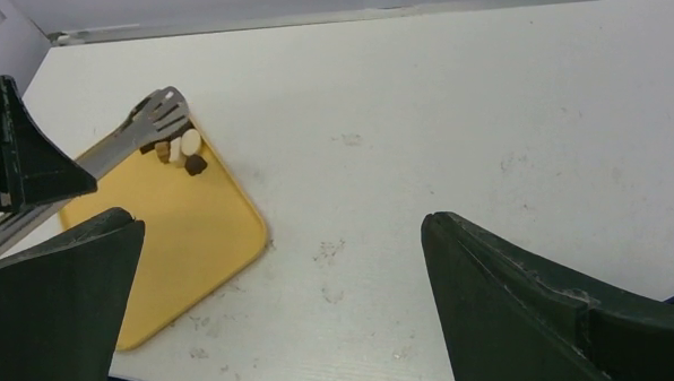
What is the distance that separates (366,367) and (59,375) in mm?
404

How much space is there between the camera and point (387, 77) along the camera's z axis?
0.64 metres

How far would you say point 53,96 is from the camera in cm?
77.1

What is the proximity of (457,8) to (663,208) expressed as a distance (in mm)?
353

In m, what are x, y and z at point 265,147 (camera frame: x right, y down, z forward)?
(-0.093, -0.055, 0.621)

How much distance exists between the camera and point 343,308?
0.50 metres

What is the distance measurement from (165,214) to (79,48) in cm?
43.8

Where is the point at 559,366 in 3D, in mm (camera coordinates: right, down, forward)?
(35, 28, 83)

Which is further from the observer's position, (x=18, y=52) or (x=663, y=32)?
(x=18, y=52)

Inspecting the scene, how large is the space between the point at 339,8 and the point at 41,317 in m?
0.71

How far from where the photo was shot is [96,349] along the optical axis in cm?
11.5

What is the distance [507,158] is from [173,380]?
41.9cm

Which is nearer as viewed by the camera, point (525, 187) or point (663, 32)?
point (525, 187)

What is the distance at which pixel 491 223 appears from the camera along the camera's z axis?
513mm

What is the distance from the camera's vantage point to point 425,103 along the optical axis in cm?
60.3

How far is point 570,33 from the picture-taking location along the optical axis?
606mm

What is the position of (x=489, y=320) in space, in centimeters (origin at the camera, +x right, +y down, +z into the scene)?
(3.2, 2.7, 11.0)

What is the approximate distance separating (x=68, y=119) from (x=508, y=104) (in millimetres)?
641

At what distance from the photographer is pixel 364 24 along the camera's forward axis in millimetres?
692

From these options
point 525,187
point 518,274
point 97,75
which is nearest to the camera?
point 518,274

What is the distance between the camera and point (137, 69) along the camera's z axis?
29.78 inches

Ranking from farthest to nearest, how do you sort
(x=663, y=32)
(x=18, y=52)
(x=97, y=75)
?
(x=18, y=52)
(x=97, y=75)
(x=663, y=32)

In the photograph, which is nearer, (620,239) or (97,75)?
(620,239)
